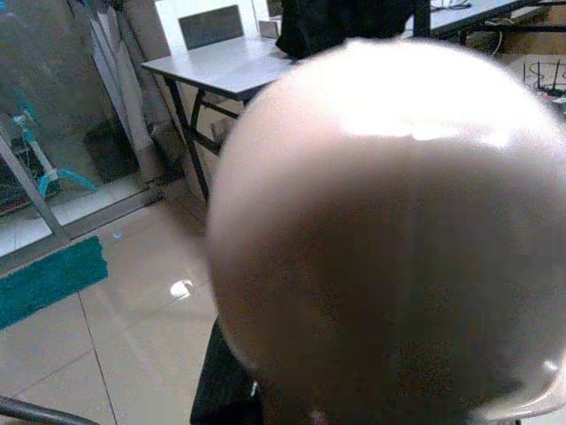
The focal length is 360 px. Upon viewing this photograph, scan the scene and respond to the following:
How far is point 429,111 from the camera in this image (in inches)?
2.38

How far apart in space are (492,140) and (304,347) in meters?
0.047

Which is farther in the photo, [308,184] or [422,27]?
[422,27]

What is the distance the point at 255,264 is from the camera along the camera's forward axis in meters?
0.064

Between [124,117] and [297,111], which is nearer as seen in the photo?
[297,111]

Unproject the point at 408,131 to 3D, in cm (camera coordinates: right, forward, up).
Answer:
(2.0, 5.9, 1.3)

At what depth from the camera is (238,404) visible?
0.072 metres

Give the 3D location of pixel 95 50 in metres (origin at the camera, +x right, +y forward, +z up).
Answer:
(-0.693, 1.304, 0.589)

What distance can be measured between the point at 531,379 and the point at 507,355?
0.037ft

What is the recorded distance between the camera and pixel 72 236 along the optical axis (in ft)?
4.953

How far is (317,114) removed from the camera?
64 mm

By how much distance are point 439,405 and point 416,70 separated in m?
0.061

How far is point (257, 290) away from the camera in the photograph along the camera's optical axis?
66 millimetres

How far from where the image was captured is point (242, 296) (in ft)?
0.224

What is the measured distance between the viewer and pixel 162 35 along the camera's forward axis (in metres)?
1.106

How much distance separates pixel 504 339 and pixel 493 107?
0.040 metres

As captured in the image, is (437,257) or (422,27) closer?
(437,257)

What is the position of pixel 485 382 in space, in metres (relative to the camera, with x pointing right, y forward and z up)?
(0.036, 0.065, -0.031)

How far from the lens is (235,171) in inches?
2.81

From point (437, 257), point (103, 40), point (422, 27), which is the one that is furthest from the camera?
point (103, 40)

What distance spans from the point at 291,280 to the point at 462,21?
103.8 cm

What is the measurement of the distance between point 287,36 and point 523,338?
760mm

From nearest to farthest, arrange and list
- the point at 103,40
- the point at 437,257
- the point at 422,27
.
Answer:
the point at 437,257
the point at 422,27
the point at 103,40
